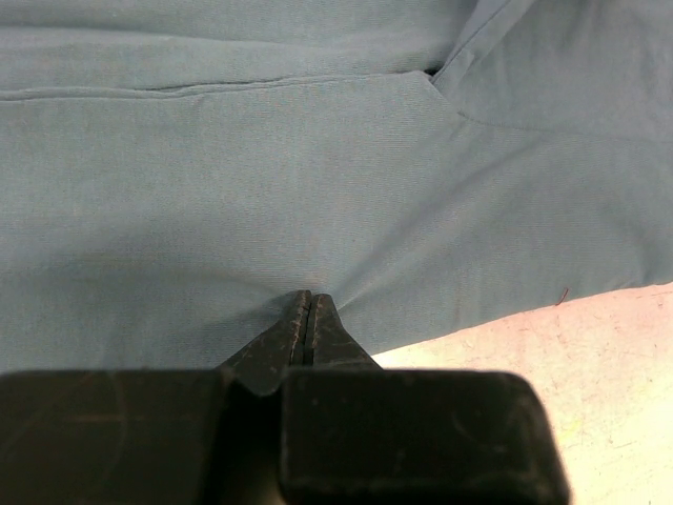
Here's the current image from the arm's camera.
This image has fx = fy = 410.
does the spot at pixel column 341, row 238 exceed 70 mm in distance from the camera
Yes.

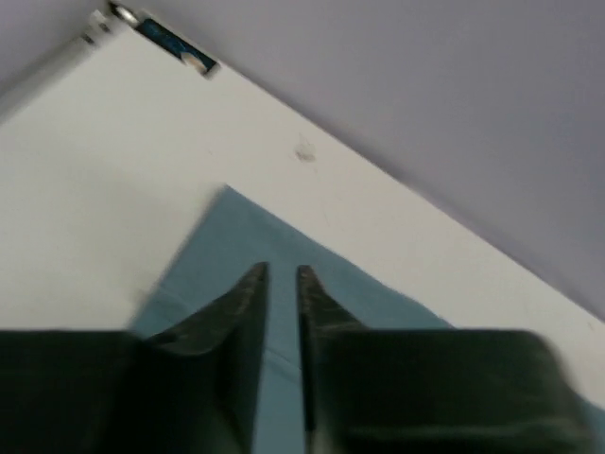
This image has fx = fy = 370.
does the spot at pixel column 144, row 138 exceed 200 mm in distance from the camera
Yes.

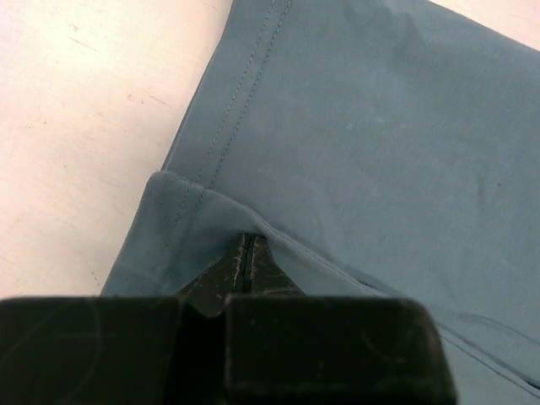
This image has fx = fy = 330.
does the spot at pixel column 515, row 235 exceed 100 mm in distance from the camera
Yes.

